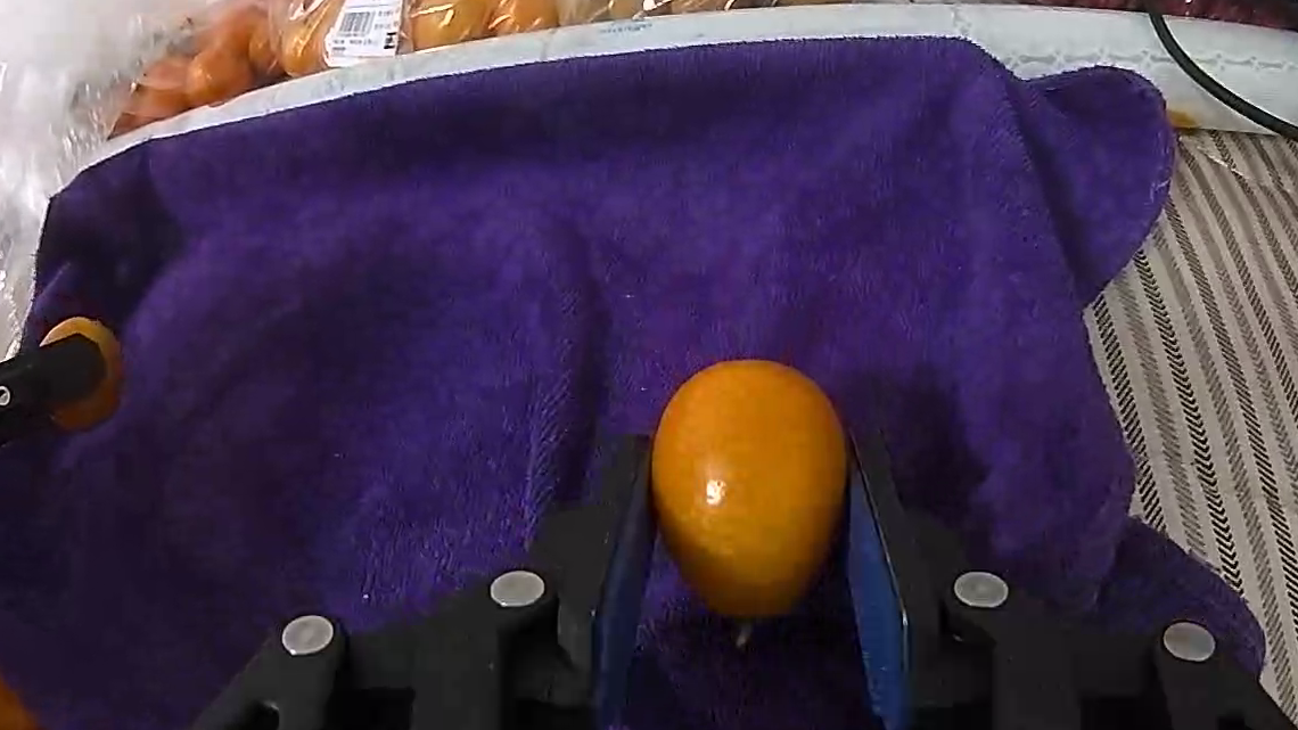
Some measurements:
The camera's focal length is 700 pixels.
Question: quick one: does the towel at (389, 313) move right or left to get to the yellow-orange oval fruit at (749, 452)?
Answer: right

Question: I'm curious, is the yellow-orange oval fruit at (749, 452) wider than 7 centimetres? (yes/no)
Answer: no

Question: Quick one: is the towel at (389, 313) closer to the lens than the yellow-orange oval fruit at (749, 452), or farther?
Answer: farther

Question: Which way does the towel at (389, 313) have to go in the picture to reach the yellow-orange oval fruit at (749, 452)? Up or down?
Answer: down

